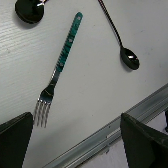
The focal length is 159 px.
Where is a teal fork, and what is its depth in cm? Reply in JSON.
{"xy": [62, 60], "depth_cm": 27.3}
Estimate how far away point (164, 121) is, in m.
0.435
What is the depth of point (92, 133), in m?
0.329
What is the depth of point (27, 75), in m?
0.257
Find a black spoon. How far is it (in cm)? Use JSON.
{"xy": [29, 10], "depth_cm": 23.1}
